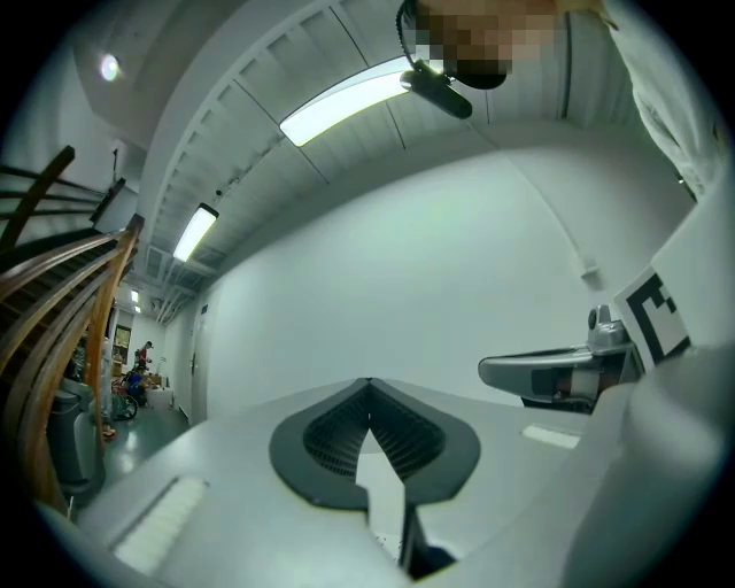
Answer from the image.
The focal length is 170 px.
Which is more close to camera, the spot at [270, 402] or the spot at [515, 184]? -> The spot at [515, 184]
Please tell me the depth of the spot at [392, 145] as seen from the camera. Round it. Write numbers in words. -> One hundred ten centimetres
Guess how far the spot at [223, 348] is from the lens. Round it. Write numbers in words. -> One hundred thirty-eight centimetres
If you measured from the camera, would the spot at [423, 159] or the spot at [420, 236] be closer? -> The spot at [420, 236]
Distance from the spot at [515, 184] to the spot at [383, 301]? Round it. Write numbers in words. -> Ninety-four centimetres
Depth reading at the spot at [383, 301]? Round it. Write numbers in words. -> Seventy-nine centimetres
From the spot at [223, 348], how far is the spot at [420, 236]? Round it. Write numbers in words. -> One hundred ninety-eight centimetres
